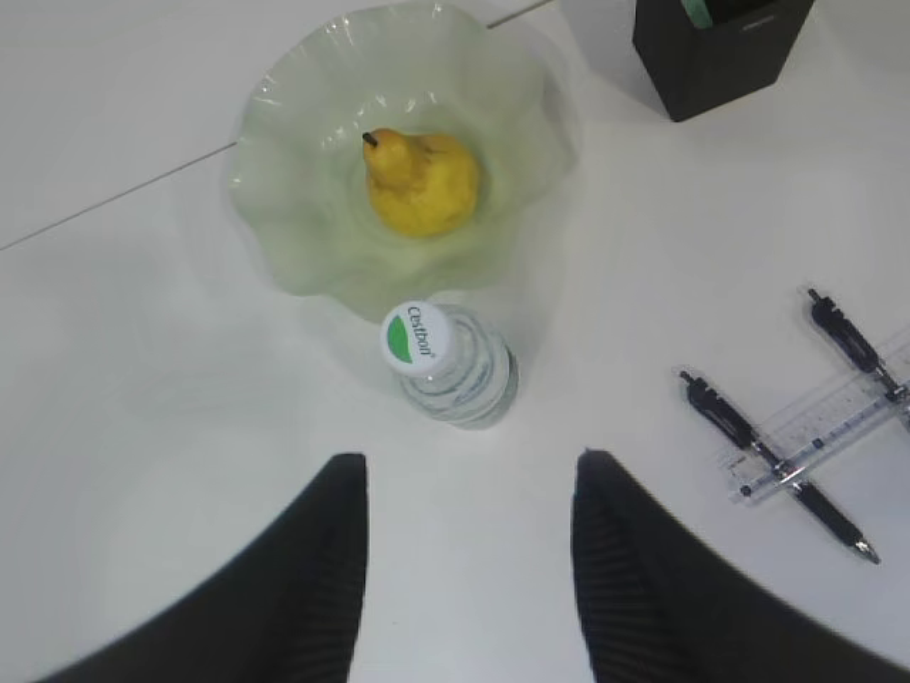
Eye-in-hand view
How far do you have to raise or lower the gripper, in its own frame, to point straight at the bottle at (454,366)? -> 5.5 cm down
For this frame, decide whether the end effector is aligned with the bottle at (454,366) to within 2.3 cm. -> nope
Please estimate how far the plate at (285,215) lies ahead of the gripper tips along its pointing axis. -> around 36.8 cm
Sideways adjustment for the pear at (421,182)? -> 2.5 cm to the left
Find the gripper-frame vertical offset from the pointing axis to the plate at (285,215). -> 3.3 cm down
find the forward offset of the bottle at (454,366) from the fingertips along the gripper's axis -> around 17.4 cm
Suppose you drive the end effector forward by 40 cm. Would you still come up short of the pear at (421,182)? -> nope
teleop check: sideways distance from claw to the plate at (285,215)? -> 12.1 cm to the left
